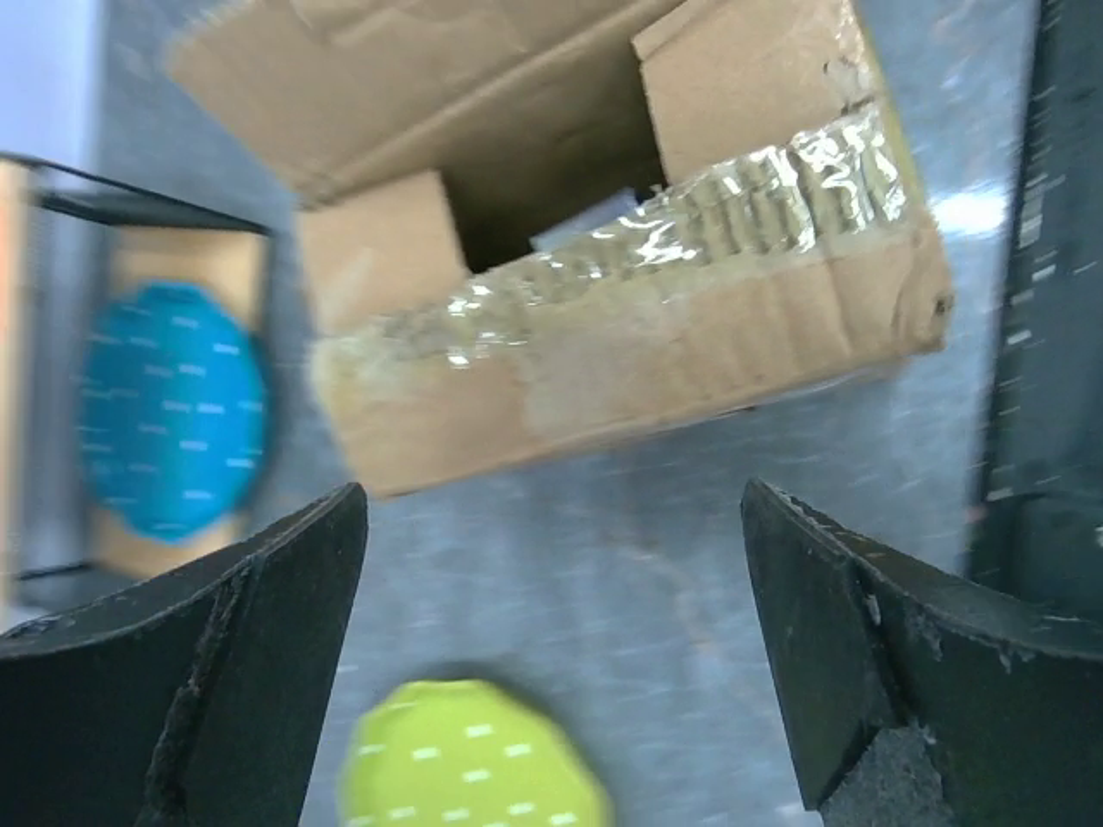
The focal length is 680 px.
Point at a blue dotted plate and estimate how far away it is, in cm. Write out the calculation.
Pixel: (174, 414)
Edge pixels: (166, 539), (181, 285)
Size in pixels = sqrt((181 - 166)^2 + (539 - 285)^2) = 254 px
Physical size ≈ 19.2 cm
Distance = focal length * physical size / size in pixels = 680 * 19.2 / 254 = 51.4 cm
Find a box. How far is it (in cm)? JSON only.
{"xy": [607, 340], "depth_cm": 17.2}
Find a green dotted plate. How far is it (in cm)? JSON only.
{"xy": [450, 750], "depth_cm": 43.9}
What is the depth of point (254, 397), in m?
0.482
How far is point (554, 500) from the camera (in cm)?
41.9
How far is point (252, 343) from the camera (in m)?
0.494
